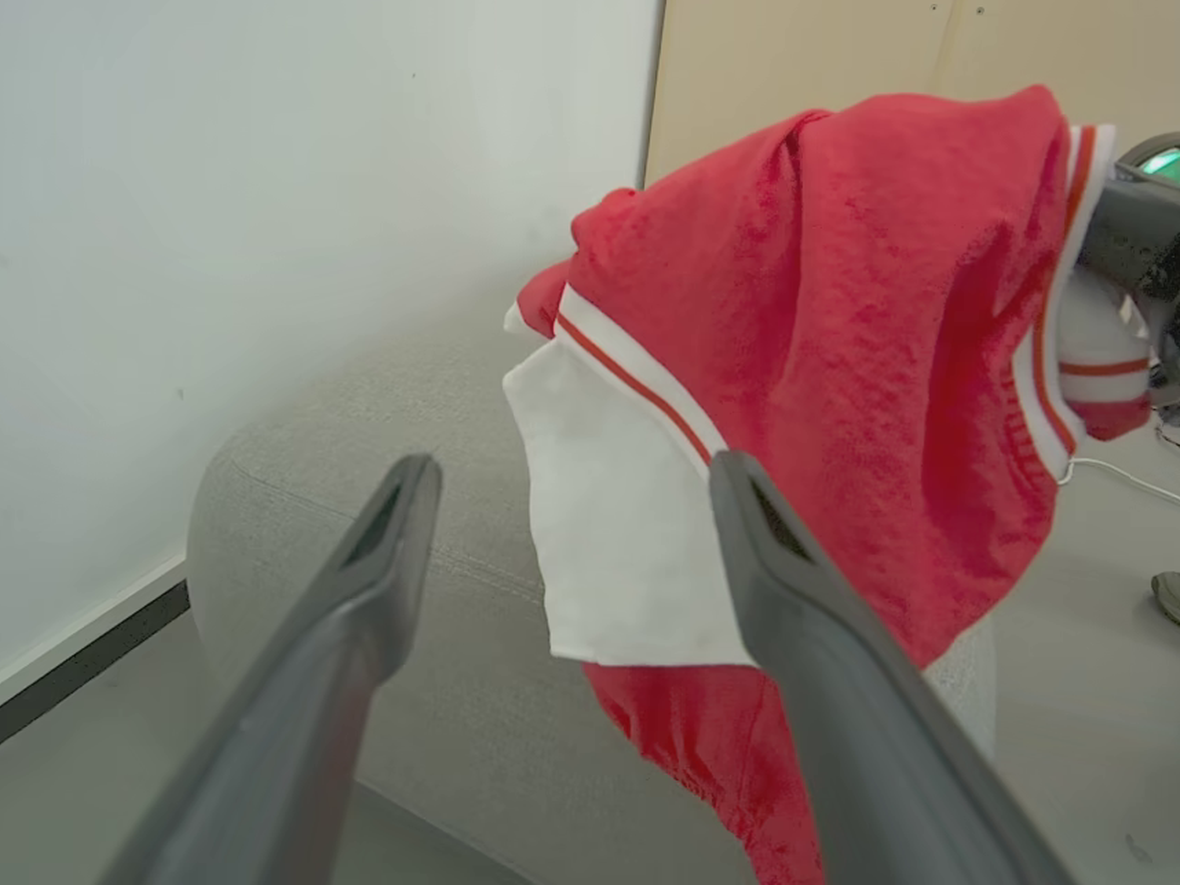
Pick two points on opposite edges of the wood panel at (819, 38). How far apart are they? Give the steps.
Real span: about 53.1 cm
Edges: (661, 38), (945, 38)
Span in pixels = 945 - 661 = 284 px
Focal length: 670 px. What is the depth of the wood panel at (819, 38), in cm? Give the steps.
Depth = focal length * real span / span in pixels = 670 * 53.1 / 284 = 125.3 cm
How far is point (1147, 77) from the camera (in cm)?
108.8
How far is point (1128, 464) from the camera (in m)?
1.168
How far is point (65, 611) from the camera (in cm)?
63.6
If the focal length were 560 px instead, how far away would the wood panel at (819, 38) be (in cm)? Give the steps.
Depth = focal length * real span / span in pixels = 560 * 53.1 / 284 = 104.7 cm
